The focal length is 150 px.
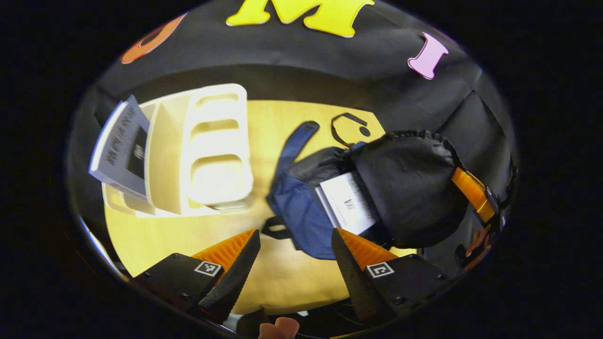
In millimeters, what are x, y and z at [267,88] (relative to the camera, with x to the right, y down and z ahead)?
(-108, -303, 406)

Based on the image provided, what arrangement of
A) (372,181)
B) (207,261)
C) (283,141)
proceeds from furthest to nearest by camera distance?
(283,141) > (372,181) > (207,261)

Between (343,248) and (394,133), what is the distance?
0.758ft

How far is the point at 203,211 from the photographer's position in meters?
0.274

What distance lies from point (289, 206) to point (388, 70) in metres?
0.565

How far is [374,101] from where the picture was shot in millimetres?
522

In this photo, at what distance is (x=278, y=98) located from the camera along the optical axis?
459mm

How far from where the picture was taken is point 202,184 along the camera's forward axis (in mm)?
188

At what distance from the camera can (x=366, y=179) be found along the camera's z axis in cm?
27.9

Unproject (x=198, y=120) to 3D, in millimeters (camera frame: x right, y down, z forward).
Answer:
(-173, -98, 195)

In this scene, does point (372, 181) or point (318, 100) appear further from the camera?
point (318, 100)

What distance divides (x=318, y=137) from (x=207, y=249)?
43.2 cm

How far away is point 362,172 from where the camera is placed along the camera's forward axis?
0.284m

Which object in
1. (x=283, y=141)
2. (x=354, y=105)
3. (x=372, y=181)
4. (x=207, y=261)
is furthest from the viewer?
(x=354, y=105)

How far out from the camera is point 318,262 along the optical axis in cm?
29.2

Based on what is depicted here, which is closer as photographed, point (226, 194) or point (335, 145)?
point (226, 194)

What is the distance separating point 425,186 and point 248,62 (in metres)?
0.528

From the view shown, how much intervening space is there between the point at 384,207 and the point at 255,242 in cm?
24.8

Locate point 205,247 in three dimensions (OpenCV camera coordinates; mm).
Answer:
(-209, 192, 237)

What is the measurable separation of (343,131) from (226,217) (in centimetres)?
46.1

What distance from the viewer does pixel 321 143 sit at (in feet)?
1.449

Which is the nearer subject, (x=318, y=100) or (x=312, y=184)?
(x=312, y=184)

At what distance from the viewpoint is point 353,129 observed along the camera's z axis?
0.508m
